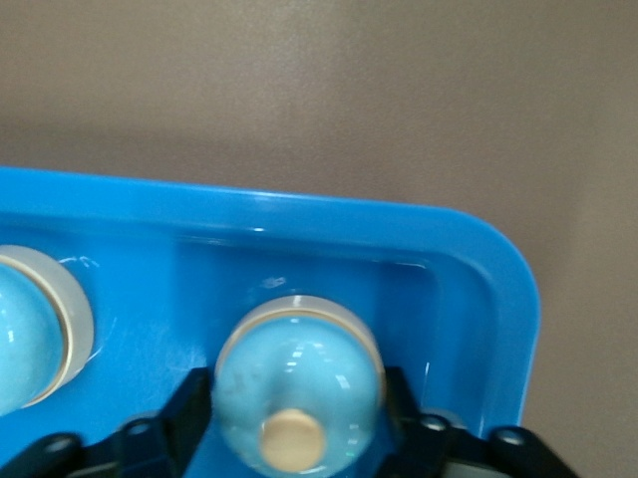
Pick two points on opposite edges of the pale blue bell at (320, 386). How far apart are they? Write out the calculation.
Physical span ≈ 5.8 cm
Edge pixels: (213, 386), (386, 386)
Apparent span = 386 − 213 = 173 px
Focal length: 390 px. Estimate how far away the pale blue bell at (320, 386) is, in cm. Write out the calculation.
Depth = focal length × physical span ÷ apparent span = 390 × 5.8 ÷ 173 = 13.1 cm
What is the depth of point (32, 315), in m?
0.13
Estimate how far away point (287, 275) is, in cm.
15.3
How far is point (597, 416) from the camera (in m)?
0.16
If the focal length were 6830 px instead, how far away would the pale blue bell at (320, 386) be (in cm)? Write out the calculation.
Depth = focal length × physical span ÷ apparent span = 6830 × 5.8 ÷ 173 = 229.0 cm
